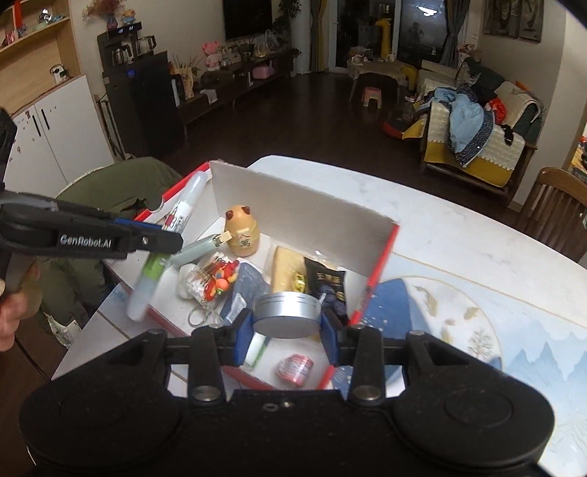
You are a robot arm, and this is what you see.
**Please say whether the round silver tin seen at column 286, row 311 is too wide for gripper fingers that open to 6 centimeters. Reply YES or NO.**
NO

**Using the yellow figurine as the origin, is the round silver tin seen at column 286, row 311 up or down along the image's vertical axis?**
down

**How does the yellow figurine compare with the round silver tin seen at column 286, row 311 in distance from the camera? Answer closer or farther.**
farther

